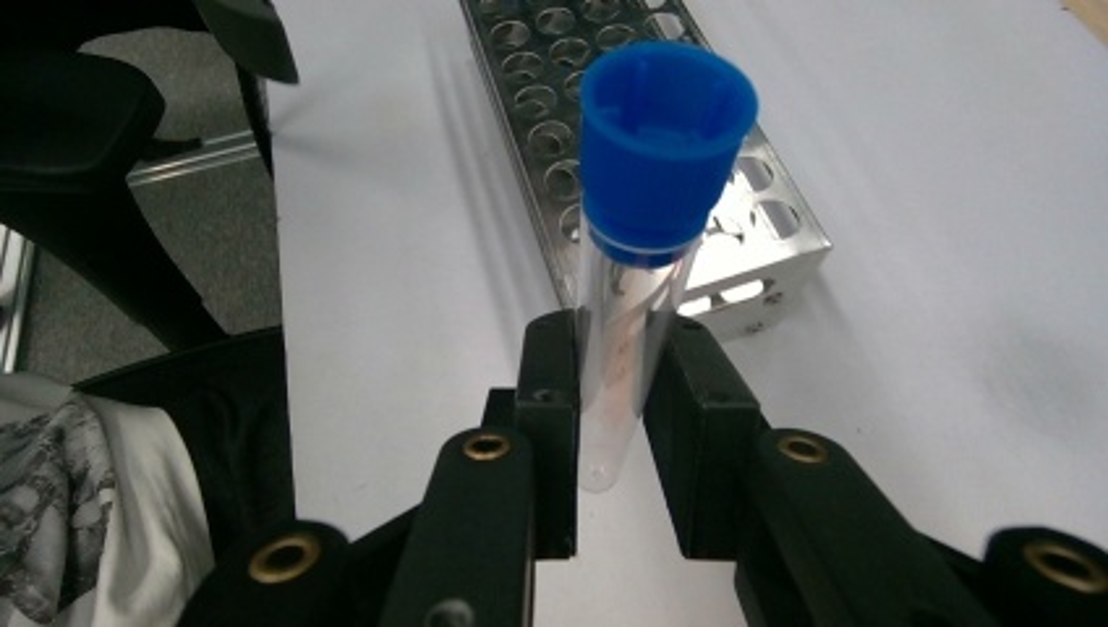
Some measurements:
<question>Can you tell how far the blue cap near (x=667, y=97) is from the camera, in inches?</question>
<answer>2.2 inches</answer>
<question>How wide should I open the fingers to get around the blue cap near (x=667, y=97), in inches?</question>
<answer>0.6 inches</answer>
